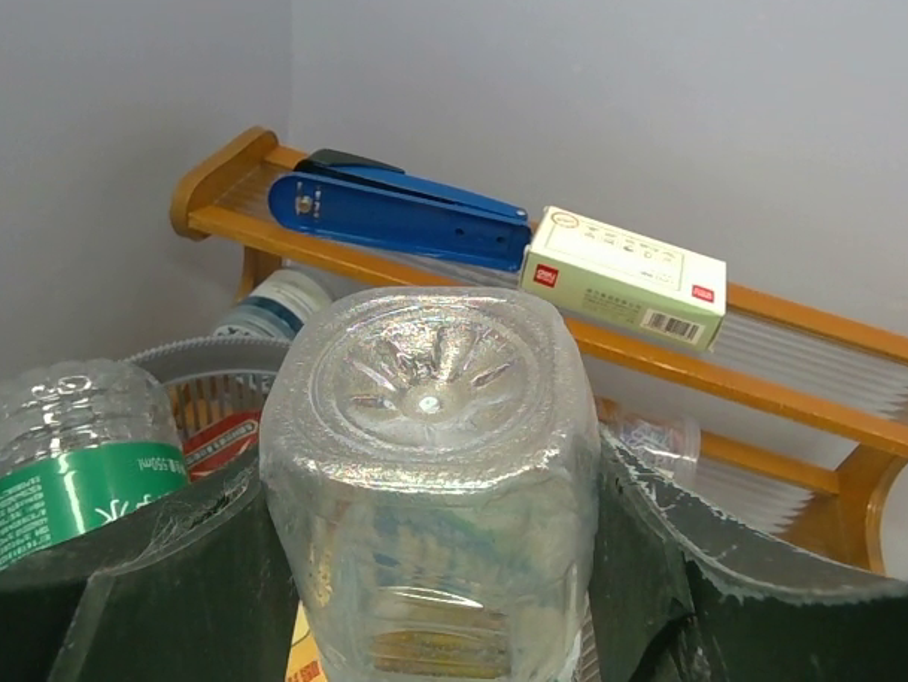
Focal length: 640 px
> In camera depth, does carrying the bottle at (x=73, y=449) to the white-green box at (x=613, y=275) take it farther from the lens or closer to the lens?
Farther
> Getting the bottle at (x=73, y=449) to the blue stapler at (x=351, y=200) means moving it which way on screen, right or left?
Right
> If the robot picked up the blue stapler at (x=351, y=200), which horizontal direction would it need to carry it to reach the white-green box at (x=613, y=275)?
Right
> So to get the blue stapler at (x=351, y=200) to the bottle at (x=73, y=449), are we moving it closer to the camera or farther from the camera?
Closer
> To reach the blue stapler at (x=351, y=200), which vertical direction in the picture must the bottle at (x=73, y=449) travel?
Up
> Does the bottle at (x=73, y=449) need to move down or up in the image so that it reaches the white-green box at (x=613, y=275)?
Up
